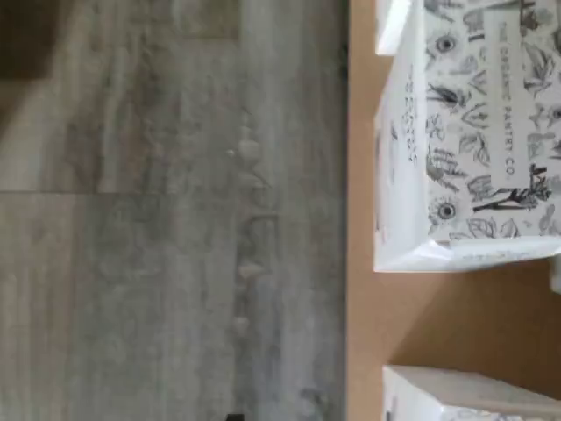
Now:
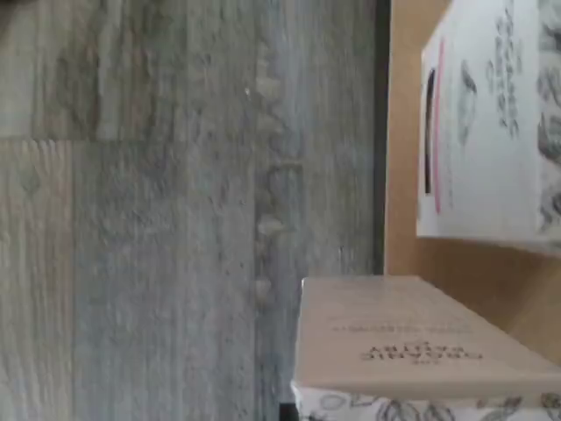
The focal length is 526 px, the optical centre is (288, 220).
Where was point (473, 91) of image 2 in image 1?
[396, 140]
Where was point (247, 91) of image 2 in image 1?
[231, 152]
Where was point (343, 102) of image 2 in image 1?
[313, 161]
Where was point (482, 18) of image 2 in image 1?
[399, 84]
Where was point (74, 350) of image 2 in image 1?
[67, 384]
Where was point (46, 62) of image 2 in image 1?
[57, 128]
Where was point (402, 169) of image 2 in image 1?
[360, 214]
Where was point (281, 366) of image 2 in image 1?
[258, 399]
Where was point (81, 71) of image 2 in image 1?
[88, 135]
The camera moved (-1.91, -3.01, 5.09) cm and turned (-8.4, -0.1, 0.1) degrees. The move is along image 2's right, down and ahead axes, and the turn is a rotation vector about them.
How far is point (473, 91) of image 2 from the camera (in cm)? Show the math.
In image 1: (396, 140)
Lens distortion: small
Without the rotation = (396, 140) rotated by (8.4, 0.1, -0.1) degrees = (400, 58)
Disparity in x = 400 - 473 = -73 px
Pixels from centre = 400 - 288 = 112 px
Depth = (focal length × move right - pixels from centre × move ahead) / disparity = (526 × (-1.91) - 112 × 5.09) / (-73) = (-1004.66 - 570.08) / (-73) = -1574.74 / (-73) = 21.6 cm
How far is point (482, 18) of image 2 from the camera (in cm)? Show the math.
In image 1: (399, 84)
Lens distortion: small
Without the rotation = (399, 84) rotated by (8.4, 0.1, -0.1) degrees = (405, -2)
Disparity in x = 405 - 482 = -77 px
Pixels from centre = 405 - 288 = 117 px
Depth = (focal length × move right - pixels from centre × move ahead) / disparity = (526 × (-1.91) - 117 × 5.09) / (-77) = (-1004.66 - 595.53) / (-77) = -1600.19 / (-77) = 20.8 cm
